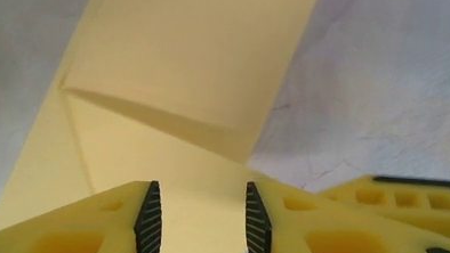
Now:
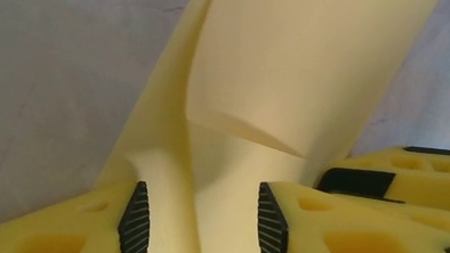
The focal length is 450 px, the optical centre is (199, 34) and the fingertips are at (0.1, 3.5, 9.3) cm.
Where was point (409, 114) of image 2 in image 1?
[314, 101]
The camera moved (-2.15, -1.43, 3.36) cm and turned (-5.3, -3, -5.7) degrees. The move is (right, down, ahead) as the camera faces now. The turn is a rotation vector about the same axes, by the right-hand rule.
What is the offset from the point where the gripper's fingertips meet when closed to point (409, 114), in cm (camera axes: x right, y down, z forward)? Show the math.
Same point in image 1: (314, 101)
Lens distortion: small
Without the rotation = (314, 101) rotated by (5.3, 3, 5.7) degrees = (333, 72)
Parallax in x = 333 − 409 = -76 px
Pixels from centre = 333 − 199 = 134 px
Depth = (focal length × move right − pixels from centre × move ahead) ÷ parallax = (450 × (-2.15) − 134 × 3.36) ÷ (-76) = (-967.5 − 450.24) ÷ (-76) = -1417.74 ÷ (-76) = 18.7 cm
Right of the camera = (x − centre x) × depth ÷ focal length = (409 − 199) × 18.7 ÷ 450 = 8.7 cm
Down from the camera = (y − centre y) × depth ÷ focal length = (114 − 34) × 18.7 ÷ 450 = 3.3 cm
Offset = (right, down, depth) − fingertips = (8.7, 3.3, 18.7) − (0.1, 3.5, 9.3) = (8.6, -0.2, 9.4) cm
Between the fingers? no
